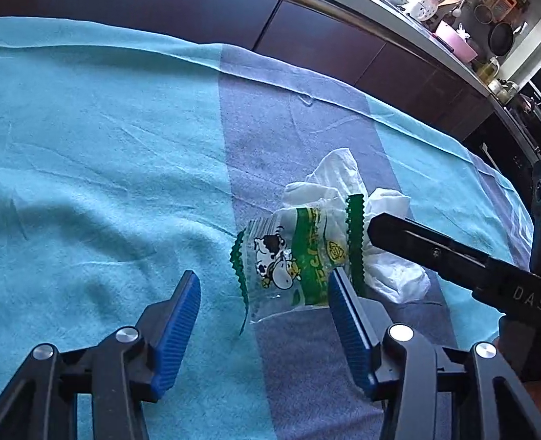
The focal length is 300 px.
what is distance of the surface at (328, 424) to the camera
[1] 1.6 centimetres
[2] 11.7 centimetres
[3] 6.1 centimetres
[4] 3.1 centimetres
2
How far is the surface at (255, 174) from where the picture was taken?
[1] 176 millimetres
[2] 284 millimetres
1
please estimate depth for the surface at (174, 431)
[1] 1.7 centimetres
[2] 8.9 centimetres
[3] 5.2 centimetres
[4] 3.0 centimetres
2
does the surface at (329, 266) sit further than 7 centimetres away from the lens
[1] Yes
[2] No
1
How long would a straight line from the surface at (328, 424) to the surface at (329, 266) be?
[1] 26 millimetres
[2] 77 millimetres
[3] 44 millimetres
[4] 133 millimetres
2
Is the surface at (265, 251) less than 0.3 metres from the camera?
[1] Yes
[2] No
1
